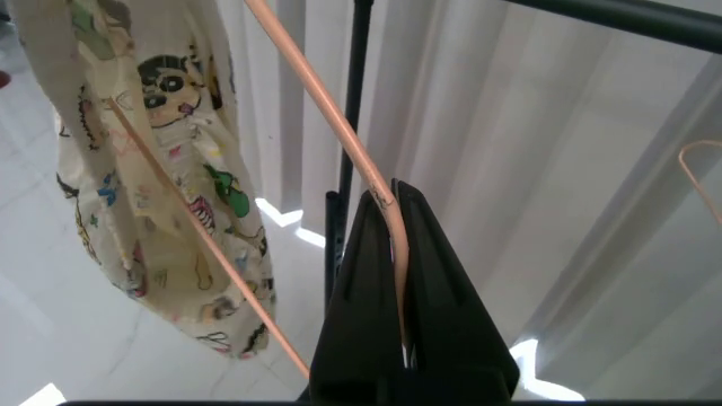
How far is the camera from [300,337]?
1207 millimetres

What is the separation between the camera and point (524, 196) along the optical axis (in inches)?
37.96

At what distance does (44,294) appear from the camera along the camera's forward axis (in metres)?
1.224

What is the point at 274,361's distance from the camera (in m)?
1.143

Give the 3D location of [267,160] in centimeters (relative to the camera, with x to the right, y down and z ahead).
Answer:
(-37.2, -17.2, 153.3)

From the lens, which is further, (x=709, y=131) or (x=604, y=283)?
(x=604, y=283)

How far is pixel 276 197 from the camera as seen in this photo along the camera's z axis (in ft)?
5.177

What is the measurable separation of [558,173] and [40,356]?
60.95 inches

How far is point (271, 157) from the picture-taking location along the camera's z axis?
1505 millimetres

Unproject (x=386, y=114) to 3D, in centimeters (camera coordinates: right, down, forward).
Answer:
(8.8, -25.8, 108.1)

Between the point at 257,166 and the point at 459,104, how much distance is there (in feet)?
3.109

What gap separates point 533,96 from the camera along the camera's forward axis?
82.4cm

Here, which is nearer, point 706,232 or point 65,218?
point 706,232

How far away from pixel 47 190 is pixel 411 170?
154.2cm

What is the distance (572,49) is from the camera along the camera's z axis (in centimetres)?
73.1

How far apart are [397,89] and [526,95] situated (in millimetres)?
342

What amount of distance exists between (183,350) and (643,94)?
1.367 m

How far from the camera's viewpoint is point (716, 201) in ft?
2.327

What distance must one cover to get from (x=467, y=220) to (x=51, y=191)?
1.698 meters

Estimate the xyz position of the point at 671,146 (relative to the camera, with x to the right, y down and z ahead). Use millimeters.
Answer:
(626, -110, 714)

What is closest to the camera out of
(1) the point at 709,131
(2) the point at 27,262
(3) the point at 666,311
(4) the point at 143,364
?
(1) the point at 709,131

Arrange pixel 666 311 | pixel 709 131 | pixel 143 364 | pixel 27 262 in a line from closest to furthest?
pixel 709 131, pixel 666 311, pixel 143 364, pixel 27 262

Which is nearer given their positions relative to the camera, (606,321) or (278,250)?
(606,321)
